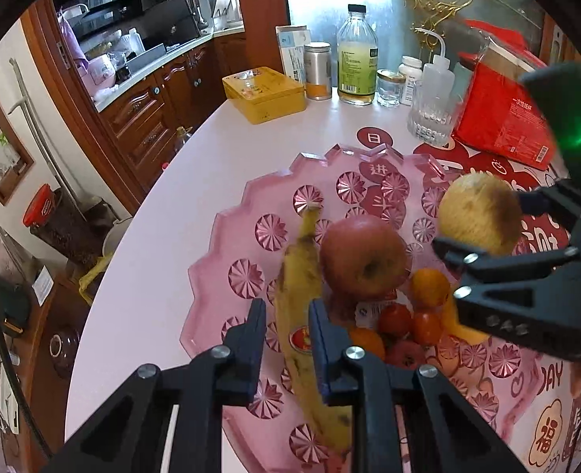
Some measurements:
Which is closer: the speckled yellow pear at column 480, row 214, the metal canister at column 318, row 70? the speckled yellow pear
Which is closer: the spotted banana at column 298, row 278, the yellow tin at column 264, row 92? the spotted banana
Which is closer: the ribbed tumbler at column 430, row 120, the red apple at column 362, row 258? the red apple
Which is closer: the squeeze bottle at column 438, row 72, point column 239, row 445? point column 239, row 445
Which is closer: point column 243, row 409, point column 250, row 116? point column 243, row 409
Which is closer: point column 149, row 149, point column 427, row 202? point column 427, row 202
